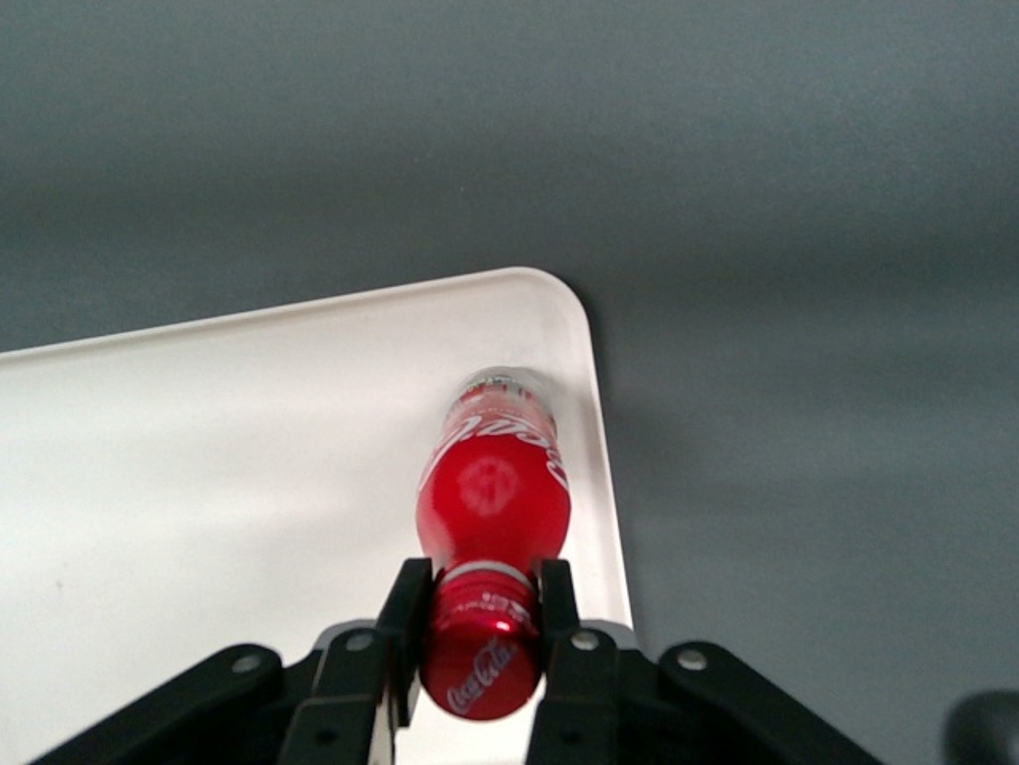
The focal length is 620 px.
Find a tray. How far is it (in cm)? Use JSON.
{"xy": [210, 477], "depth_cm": 32.0}
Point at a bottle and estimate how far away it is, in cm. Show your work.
Pixel: (494, 498)
Edge pixels: (422, 544), (561, 544)
Span in pixels = 561 - 422 = 139 px
Real span ≈ 4.0 cm
Depth = focal length · real span / span in pixels = 620 · 4.0 / 139 = 17.8 cm
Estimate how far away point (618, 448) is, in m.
0.311
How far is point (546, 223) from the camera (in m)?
0.303
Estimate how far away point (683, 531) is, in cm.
31.4
